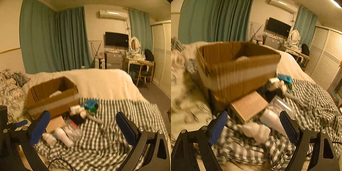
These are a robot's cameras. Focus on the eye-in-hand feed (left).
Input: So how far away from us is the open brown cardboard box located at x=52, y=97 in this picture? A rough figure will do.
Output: 328 mm
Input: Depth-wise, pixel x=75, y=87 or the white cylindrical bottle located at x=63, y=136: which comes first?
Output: the white cylindrical bottle located at x=63, y=136
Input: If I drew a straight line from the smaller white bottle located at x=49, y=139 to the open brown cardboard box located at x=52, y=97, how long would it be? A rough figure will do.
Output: 182 mm
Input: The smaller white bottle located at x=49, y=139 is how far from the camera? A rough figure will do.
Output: 248 mm
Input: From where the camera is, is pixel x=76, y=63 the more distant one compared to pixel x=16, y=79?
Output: yep
